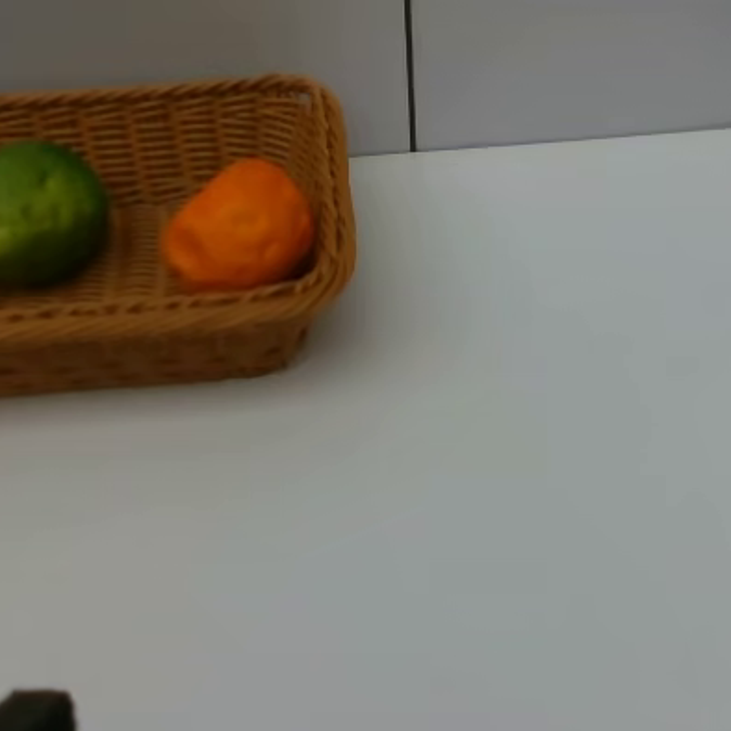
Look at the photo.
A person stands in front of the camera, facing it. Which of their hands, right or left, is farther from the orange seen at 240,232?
left
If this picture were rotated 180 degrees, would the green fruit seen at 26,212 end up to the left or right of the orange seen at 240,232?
right
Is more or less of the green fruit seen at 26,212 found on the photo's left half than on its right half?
more
